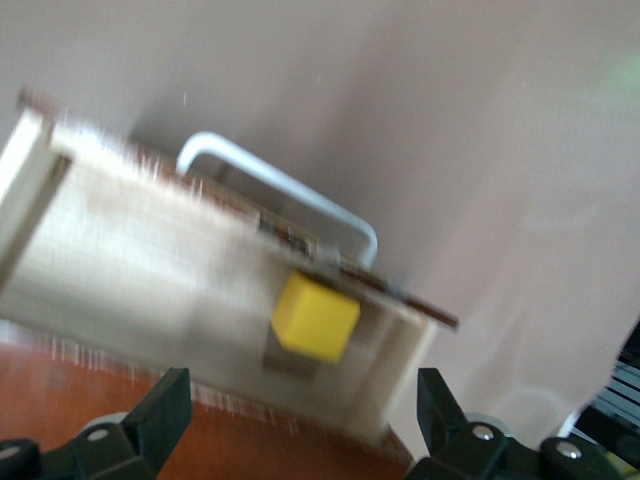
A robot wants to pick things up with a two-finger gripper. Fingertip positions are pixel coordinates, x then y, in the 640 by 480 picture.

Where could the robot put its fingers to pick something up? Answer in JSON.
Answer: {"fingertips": [[265, 194], [274, 161]]}

